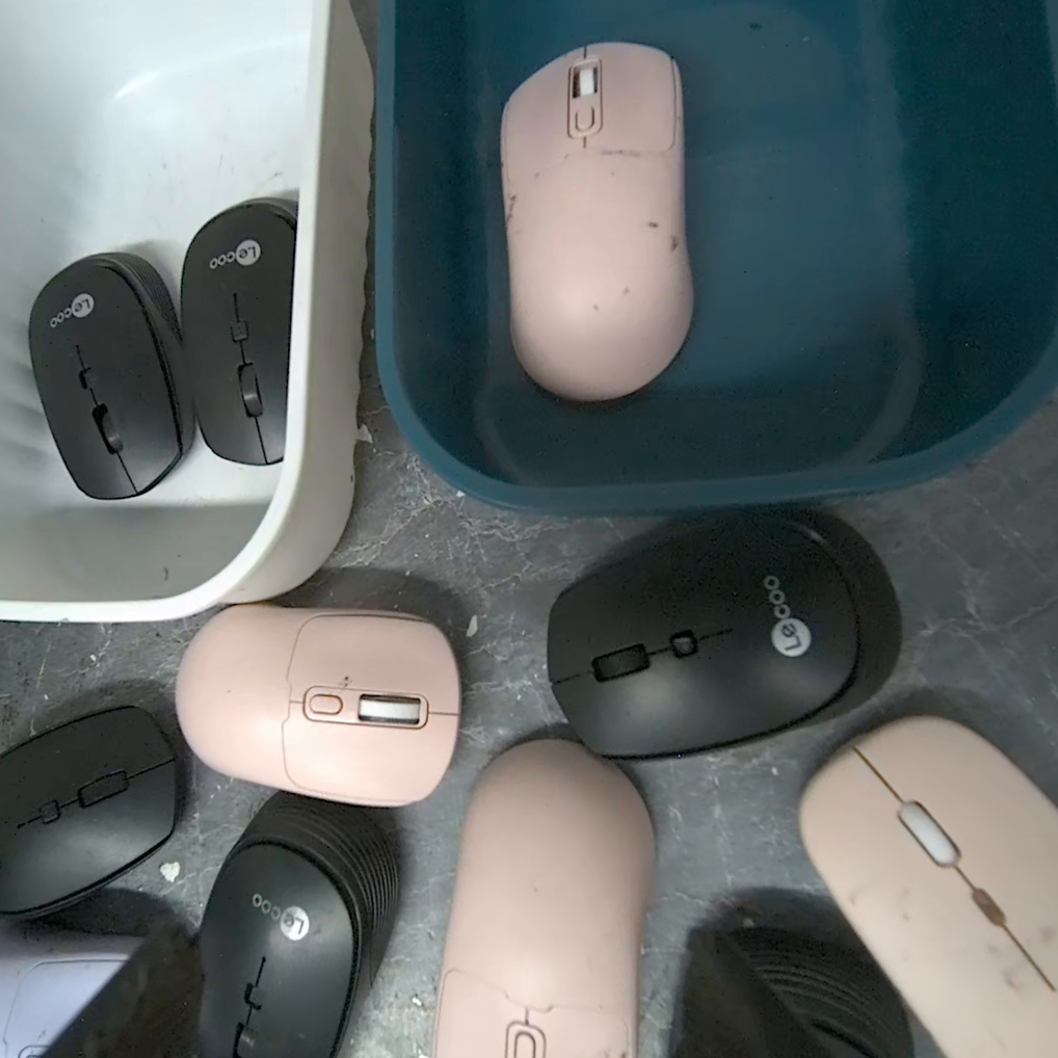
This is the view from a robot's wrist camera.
Question: If this photo were printed as a transparency, would the black mouse seen at (307,885) appear on the left or right when viewed face-down? Answer in JSON.
Answer: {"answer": "right"}

Question: To push the pale pink oval mouse seen at (590,140) away from the black mouse seen at (307,885), should I put my hand on the left or right side of the pale pink oval mouse seen at (590,140), as seen from the camera? Answer in JSON.
Answer: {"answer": "left"}

Question: To turn away from the white bin seen at (154,84), should the wrist camera pan right or left? Answer in JSON.
Answer: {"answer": "right"}

